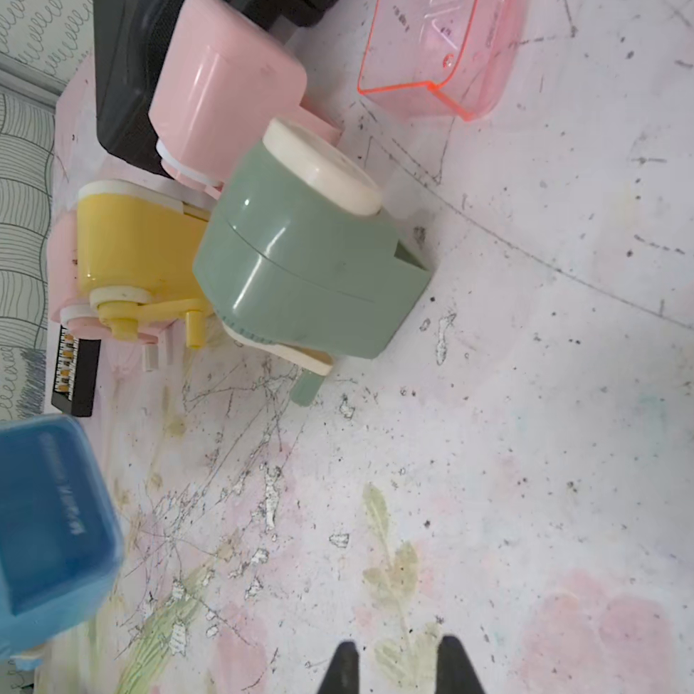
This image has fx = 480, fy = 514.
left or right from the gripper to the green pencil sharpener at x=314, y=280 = left
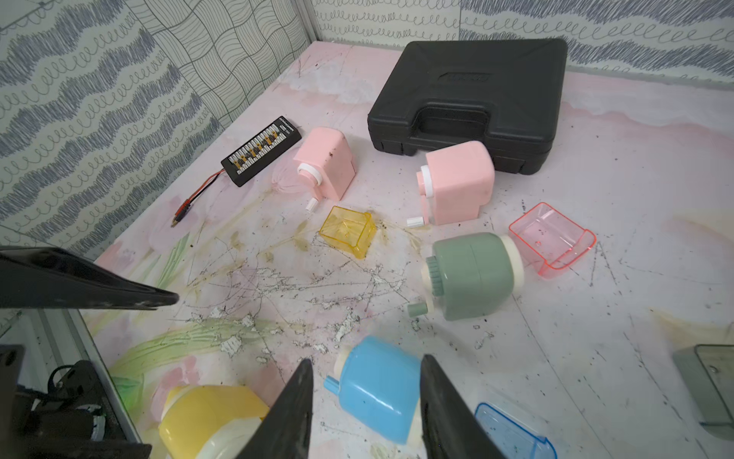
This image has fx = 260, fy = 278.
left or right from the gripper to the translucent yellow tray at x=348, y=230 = left
